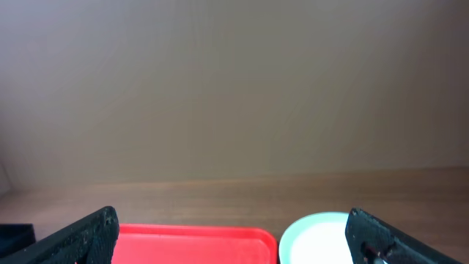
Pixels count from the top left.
The TCP, moving up or down in the tool frame to center on the tray at (198, 244), needs to go 308 mm down.
In this image, the depth of the tray at (198, 244) is roughly 446 mm.
The left/right gap between the gripper fingers and the tray at (198, 244) measures 66 mm left.
